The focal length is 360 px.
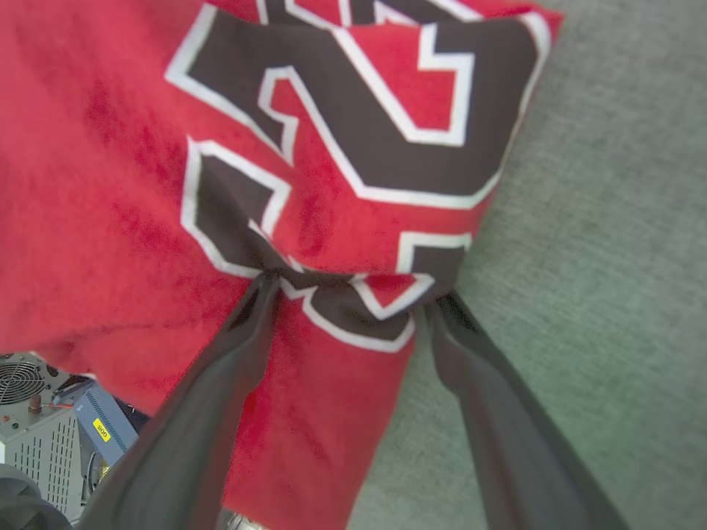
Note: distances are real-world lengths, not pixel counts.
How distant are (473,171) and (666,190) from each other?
42mm

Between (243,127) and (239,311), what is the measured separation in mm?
43

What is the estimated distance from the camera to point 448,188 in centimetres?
7.3

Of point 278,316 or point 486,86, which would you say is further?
point 278,316

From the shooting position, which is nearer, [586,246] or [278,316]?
[586,246]

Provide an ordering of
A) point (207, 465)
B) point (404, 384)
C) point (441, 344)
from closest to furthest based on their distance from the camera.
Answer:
point (207, 465) < point (441, 344) < point (404, 384)

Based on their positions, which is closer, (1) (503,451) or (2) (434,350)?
(1) (503,451)

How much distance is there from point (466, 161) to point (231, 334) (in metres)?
0.062

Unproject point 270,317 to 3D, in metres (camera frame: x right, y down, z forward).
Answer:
(-0.022, 0.014, 0.095)

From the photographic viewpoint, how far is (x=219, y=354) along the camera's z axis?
76 mm

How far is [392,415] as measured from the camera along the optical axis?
0.366 feet

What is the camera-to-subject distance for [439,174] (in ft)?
0.238

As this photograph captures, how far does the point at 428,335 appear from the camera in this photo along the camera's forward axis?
0.327ft

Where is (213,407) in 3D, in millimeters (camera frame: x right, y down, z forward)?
(-27, 27, 68)

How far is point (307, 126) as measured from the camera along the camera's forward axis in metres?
0.079

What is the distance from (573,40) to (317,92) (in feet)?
0.178

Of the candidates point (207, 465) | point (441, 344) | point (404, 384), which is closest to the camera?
point (207, 465)

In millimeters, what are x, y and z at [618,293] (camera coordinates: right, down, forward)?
(60, 6, 83)

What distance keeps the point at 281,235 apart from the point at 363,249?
1.9 centimetres

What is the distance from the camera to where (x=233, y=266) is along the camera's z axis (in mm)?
102

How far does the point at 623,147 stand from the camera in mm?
76

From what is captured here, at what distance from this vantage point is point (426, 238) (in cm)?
7.6
